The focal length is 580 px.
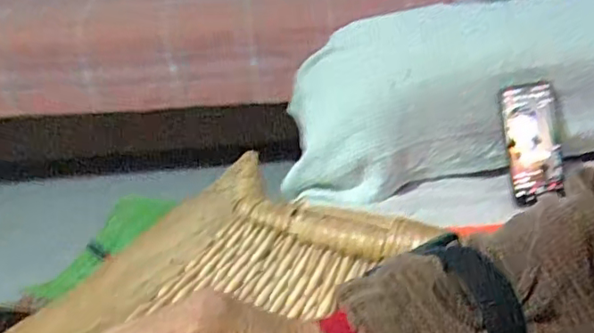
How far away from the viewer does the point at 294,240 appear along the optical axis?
505mm

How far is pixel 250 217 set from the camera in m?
0.531

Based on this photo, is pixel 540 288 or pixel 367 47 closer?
pixel 540 288

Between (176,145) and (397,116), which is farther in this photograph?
(176,145)

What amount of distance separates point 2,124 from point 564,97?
145.0cm

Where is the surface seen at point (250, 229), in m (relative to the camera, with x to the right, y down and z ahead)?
(-0.042, 0.057, 0.527)

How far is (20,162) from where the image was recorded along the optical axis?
68.49 inches

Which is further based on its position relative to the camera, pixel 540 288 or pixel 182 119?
pixel 182 119

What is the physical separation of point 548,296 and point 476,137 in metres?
0.542

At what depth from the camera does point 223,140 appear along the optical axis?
1740 millimetres

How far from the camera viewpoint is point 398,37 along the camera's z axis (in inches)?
35.75

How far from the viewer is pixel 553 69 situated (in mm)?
790

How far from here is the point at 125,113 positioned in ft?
5.451

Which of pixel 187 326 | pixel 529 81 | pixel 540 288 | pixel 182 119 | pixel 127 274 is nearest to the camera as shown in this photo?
pixel 187 326

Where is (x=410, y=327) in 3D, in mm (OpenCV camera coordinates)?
(53, 75, 271)

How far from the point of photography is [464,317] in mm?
282

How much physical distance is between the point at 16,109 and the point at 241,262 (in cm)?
131.7

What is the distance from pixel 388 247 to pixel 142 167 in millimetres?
1479

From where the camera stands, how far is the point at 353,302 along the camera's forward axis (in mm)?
288

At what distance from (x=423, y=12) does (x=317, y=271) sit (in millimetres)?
602

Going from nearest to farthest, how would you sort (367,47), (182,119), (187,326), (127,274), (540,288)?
(187,326), (540,288), (127,274), (367,47), (182,119)

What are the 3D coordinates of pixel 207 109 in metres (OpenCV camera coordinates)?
(-0.245, -0.157, 1.587)

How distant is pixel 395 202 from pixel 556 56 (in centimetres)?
30.0
